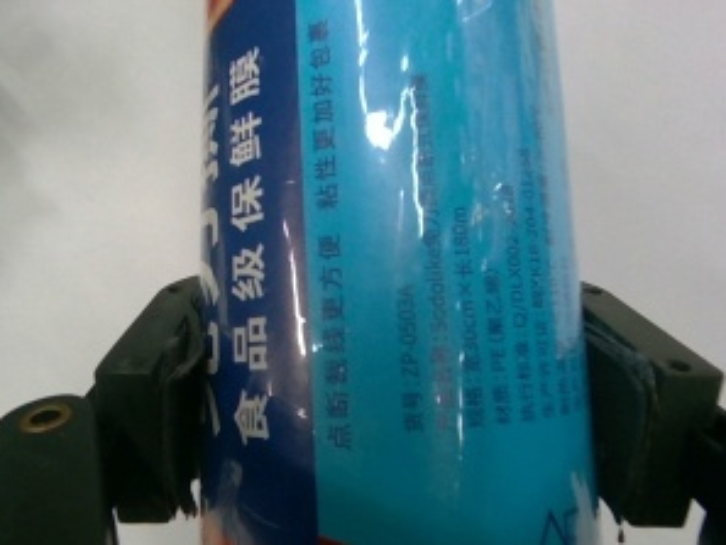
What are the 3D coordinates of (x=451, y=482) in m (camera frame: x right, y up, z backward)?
(0.010, -0.024, -0.061)

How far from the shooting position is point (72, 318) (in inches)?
9.16

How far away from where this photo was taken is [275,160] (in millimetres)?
67

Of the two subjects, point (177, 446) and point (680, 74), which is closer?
point (177, 446)

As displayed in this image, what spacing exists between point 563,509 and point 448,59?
57mm

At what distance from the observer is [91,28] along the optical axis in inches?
11.20

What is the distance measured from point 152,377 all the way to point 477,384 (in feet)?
0.133

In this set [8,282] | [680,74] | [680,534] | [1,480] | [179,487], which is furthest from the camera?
[8,282]

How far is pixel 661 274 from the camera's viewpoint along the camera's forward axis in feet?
0.630

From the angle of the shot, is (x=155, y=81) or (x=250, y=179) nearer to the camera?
(x=250, y=179)

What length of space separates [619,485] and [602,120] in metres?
0.174

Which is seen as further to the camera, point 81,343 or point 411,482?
point 81,343

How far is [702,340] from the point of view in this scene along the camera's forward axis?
183mm

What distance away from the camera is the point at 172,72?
0.264 meters

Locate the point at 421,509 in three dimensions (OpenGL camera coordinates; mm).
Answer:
(7, -27, -60)

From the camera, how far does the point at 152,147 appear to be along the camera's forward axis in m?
0.252

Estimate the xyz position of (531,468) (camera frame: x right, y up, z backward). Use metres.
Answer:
(0.020, -0.023, -0.064)

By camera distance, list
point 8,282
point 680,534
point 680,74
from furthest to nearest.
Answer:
1. point 8,282
2. point 680,74
3. point 680,534

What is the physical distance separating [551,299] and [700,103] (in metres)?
0.186

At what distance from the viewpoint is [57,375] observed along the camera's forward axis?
0.741 ft

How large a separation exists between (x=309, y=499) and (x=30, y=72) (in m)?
0.316

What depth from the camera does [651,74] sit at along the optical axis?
216mm

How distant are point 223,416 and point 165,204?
193mm
